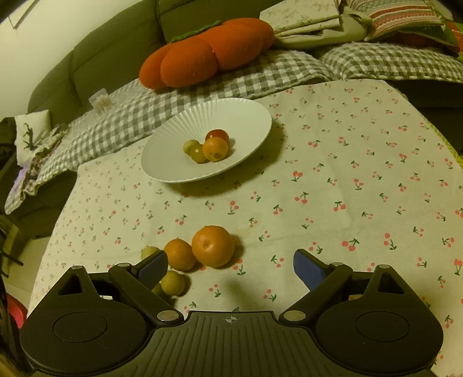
How wide is the orange at (x=213, y=245) from the gripper's point of view in metres? Digits only.
0.041

Depth reading at the orange at (x=213, y=245) in metres? Digits only.
0.197

Estimate how far the pale fruit at (x=172, y=283) lies from the green fruit at (x=196, y=153) in the physical scene. I need it in metres. Digits only.
0.187

